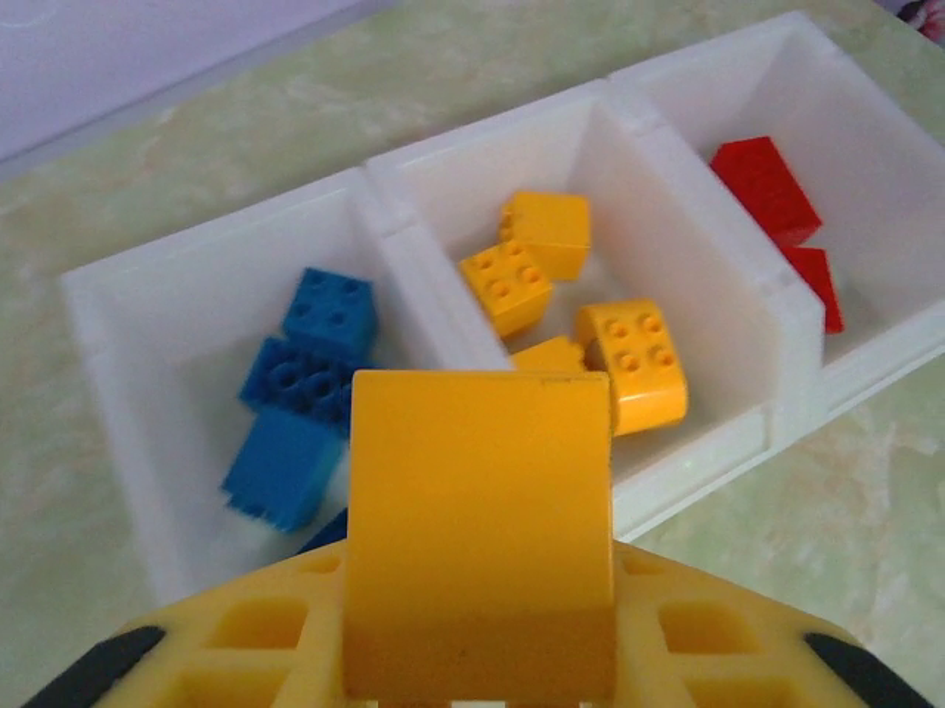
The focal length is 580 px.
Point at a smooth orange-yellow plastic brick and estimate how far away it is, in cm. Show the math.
Position in the image: (622, 335)
Opposite edges: (611, 303), (656, 425)
Apparent span = √((656 - 611)² + (425 - 303)²) = 130 px
Physical span ≈ 5.8 cm
Depth = focal length × physical span / apparent span = 580 × 5.8 / 130 = 25.9 cm
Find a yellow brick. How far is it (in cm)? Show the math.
Position in the image: (480, 578)
Opposite edges: (349, 536), (610, 536)
Apparent span = 610 - 349 = 261 px
Physical span ≈ 3.1 cm
Depth = focal length × physical span / apparent span = 580 × 3.1 / 261 = 6.9 cm
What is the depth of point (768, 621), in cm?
6.5
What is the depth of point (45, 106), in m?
0.338
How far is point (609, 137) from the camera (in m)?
0.261
